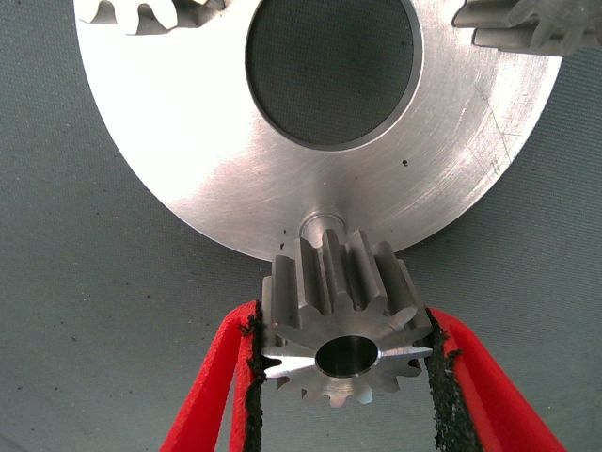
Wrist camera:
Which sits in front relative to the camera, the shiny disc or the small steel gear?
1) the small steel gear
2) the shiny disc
1)
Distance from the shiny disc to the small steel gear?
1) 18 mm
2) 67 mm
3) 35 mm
2)
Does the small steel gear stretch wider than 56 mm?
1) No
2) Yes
1)
